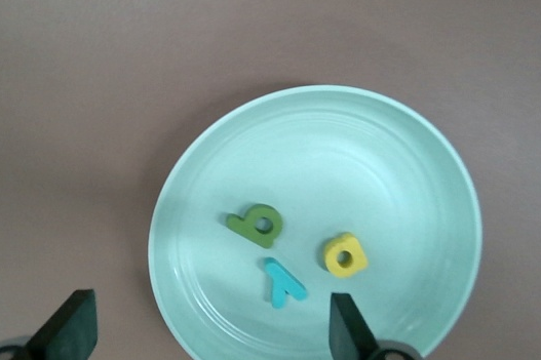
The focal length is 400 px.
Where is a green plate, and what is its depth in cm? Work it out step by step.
Location: (341, 158)
Endpoints: (157, 303), (467, 174)
Size in pixels = √((467 − 157)² + (303 − 174)²) = 336 px
True size ≈ 19.7 cm
Depth = focal length × true size / size in pixels = 400 × 19.7 / 336 = 23.5 cm
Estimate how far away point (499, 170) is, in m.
0.257
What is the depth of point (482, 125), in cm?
25.1
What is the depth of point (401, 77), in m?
0.245
